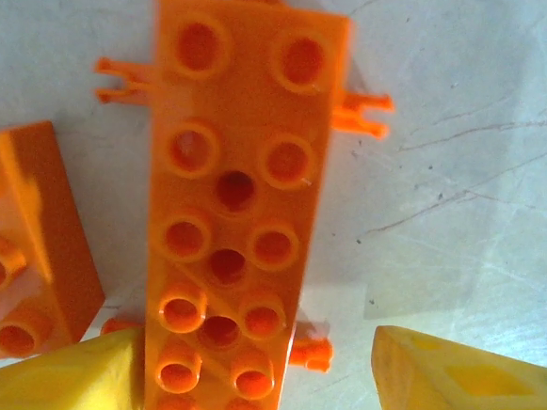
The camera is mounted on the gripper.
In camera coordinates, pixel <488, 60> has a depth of 8 cm.
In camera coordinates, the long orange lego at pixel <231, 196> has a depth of 7 cm.
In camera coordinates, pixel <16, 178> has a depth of 7 cm.
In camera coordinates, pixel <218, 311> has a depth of 7 cm.
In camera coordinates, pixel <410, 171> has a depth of 9 cm.
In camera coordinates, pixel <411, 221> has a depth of 9 cm.
